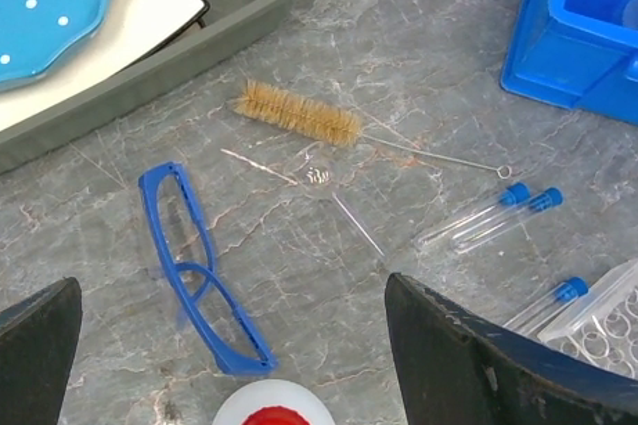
Q1. Which side border of the image, right or left, has less space between it and the blue bin at (620, 61)?
(1) right (2) left
A1. 1

Q2. Could the gripper sweep through the whole left half of the photo and hit the part of the blue bin at (620, 61)?
(1) yes (2) no
A2. 2

